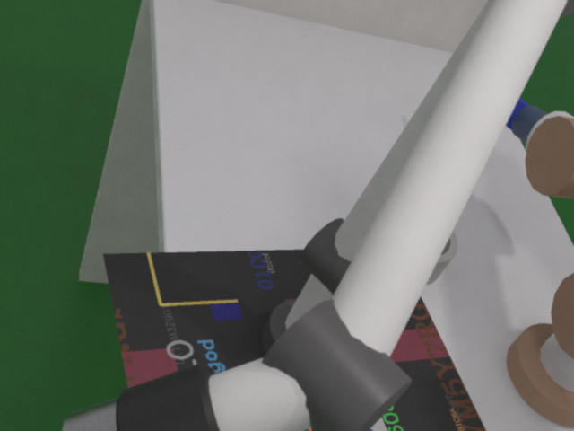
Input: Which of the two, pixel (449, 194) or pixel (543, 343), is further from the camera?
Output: My answer is pixel (543, 343).
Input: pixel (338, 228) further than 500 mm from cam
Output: Yes.
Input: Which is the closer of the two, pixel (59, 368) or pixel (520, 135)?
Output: The closer one is pixel (520, 135).
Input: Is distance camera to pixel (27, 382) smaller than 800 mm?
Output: No.
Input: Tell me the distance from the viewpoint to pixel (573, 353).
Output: I'd say 847 mm.
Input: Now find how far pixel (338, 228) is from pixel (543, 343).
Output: Somewhere around 358 mm.
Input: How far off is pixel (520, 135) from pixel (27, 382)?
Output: Best guess: 1097 mm.
